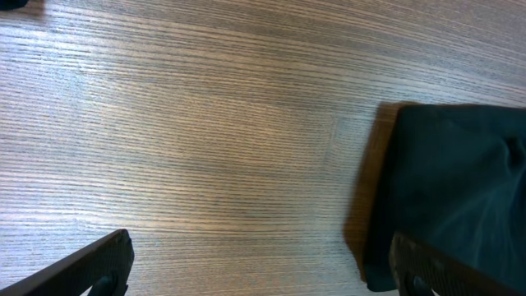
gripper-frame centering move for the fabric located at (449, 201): 6.2 in to the right, 2.6 in down
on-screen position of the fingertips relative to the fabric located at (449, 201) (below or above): below
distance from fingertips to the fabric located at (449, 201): 8.0 in
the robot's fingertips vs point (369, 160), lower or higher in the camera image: lower
